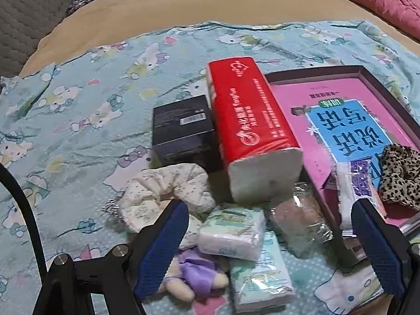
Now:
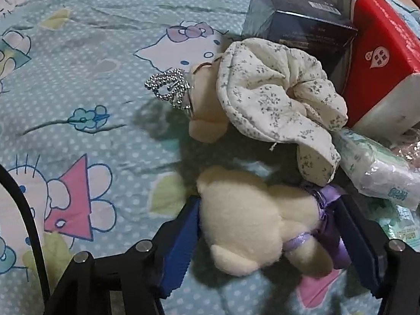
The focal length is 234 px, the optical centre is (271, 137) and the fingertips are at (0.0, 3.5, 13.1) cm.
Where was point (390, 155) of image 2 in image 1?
[229, 223]
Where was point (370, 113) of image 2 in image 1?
[233, 191]
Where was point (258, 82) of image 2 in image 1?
[138, 201]
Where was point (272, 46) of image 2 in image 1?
[145, 177]
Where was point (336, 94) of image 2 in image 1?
[194, 190]
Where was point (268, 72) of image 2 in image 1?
[142, 194]
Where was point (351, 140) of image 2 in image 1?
[209, 217]
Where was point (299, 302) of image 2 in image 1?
out of view
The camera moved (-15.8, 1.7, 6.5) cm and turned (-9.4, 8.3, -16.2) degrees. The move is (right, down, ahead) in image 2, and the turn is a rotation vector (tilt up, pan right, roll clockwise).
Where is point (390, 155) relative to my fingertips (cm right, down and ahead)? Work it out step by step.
Same point in image 1: (229, 223)
Lens distortion: too large to triangulate
Depth ≈ 12.9 cm
Right of the camera ≈ 7.2 cm
Down from the camera ≈ 1.1 cm
From the fingertips = (right, down, depth) − fingertips = (7.2, 1.1, 12.9) − (0.0, 3.5, 13.1) = (7.2, -2.4, -0.2) cm
Between the fingers? no
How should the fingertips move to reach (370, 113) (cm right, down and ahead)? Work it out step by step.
Same point in image 1: (233, 191)
Lens distortion: small
With the camera's turn undone = (233, 191) rotated by (9.4, -8.3, 16.2) degrees = (190, 136)
Shift in x = 190 − 370 = -180 px
Pixels from centre = 190 − 271 = -81 px
Depth = (focal length × move right − pixels from centre × move ahead) / shift = (234 × (-15.8) − (-81) × 6.5) / (-180) = (-3697.2 − (-526.5)) / (-180) = -3170.7 / (-180) = 17.6 cm
Right of the camera ≈ 8.0 cm
Down from the camera ≈ -1.9 cm
From the fingertips = (right, down, depth) − fingertips = (8.0, -1.9, 17.6) − (0.0, 3.5, 13.1) = (8.0, -5.4, 4.5) cm
Between the fingers? no
